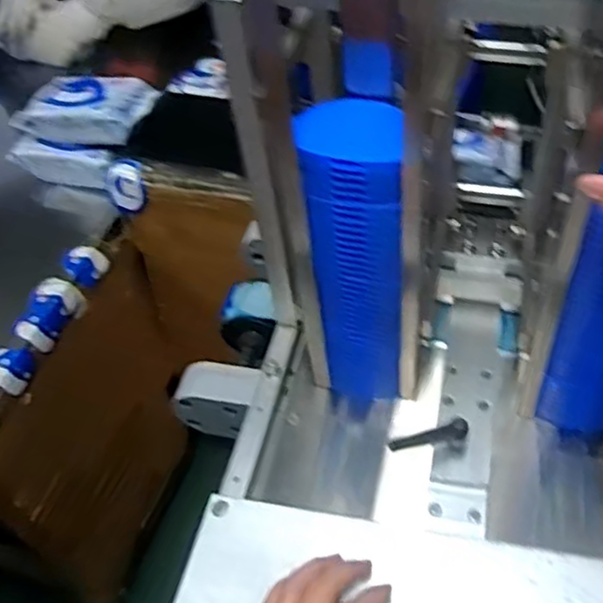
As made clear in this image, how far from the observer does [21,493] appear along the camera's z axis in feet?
3.523

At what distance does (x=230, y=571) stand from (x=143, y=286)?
729 millimetres

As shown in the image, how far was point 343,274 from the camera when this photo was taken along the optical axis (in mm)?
548

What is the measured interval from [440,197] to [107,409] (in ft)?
2.595

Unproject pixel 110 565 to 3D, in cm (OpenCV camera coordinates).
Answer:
(-32.7, 46.1, 134.3)

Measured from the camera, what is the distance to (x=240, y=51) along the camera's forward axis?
45.2cm

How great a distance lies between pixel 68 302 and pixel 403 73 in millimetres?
744

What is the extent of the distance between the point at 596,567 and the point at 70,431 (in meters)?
0.859

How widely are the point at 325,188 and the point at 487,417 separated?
261 mm

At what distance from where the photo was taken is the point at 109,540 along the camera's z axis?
52.36 inches

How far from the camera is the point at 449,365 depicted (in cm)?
62.9

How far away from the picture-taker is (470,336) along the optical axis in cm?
64.9

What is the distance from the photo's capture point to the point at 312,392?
2.285 ft

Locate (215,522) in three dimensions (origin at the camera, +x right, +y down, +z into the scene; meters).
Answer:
(-0.061, 0.169, 0.573)

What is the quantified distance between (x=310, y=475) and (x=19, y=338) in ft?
1.810

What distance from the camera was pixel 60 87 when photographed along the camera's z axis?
1142 millimetres

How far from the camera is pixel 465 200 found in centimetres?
64.6

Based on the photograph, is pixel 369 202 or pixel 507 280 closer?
pixel 369 202

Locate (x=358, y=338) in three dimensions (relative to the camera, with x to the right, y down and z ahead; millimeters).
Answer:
(55, 30, 620)
